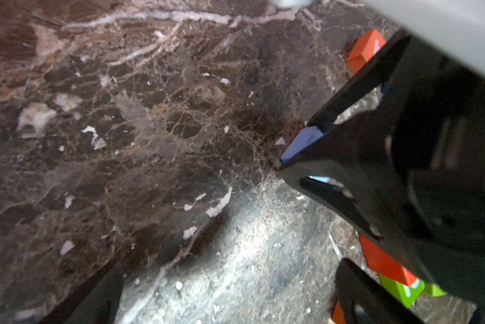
How far do I need to slide sideways to line up with the block at 370,42 in cm? Use a full sentence. To line the gripper up with the block at 370,42, it needs to move 11.2 cm to the right.
In the direction the gripper is pointing, how far off is the block at 370,42 in cm? Use a full sentence. The fingertips would draw even with the block at 370,42 after a forward move of 12.4 cm.
